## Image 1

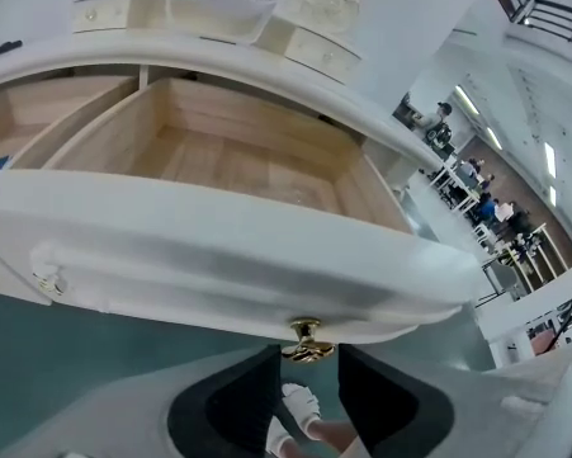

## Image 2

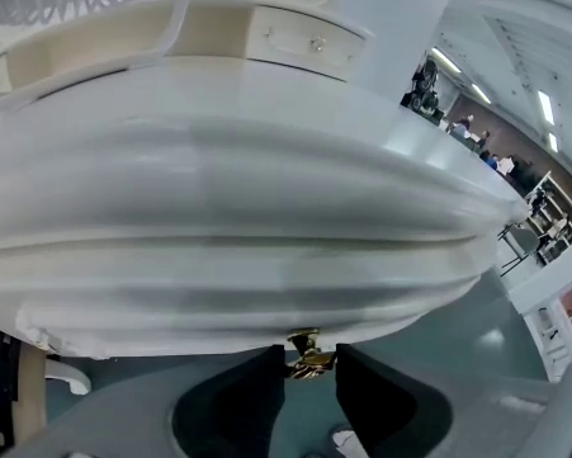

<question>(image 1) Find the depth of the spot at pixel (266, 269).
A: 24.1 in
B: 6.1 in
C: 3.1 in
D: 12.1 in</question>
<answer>C</answer>
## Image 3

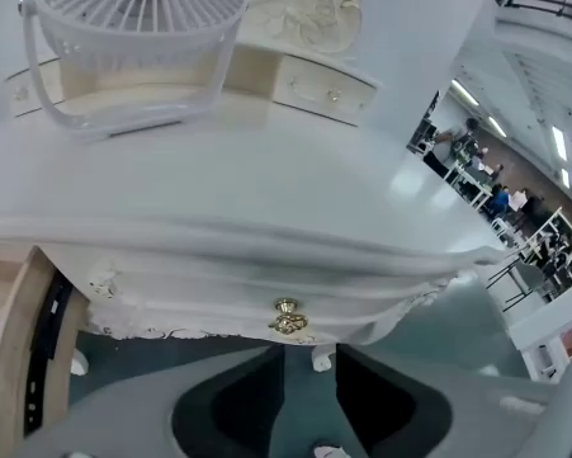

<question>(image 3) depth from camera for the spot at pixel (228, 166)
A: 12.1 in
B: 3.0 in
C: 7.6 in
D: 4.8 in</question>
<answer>D</answer>
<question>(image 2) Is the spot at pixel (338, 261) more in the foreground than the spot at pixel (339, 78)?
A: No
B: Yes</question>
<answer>B</answer>
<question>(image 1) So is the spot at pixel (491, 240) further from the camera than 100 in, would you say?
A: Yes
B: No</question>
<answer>A</answer>
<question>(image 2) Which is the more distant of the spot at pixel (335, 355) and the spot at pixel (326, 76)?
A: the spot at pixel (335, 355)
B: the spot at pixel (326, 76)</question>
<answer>B</answer>
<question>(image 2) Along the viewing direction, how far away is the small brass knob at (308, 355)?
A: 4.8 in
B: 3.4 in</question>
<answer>B</answer>
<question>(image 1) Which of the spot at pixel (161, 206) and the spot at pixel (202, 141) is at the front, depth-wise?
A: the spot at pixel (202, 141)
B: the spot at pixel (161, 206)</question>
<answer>B</answer>
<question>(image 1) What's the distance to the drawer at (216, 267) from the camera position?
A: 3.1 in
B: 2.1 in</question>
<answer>A</answer>
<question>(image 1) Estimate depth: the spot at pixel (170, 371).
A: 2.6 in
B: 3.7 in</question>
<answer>A</answer>
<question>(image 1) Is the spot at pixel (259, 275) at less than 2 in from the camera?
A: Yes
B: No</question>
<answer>B</answer>
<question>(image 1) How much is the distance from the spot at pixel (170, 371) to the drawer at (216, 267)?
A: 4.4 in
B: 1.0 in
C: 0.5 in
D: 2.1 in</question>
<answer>D</answer>
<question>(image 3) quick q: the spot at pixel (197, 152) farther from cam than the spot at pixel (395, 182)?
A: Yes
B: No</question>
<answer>B</answer>
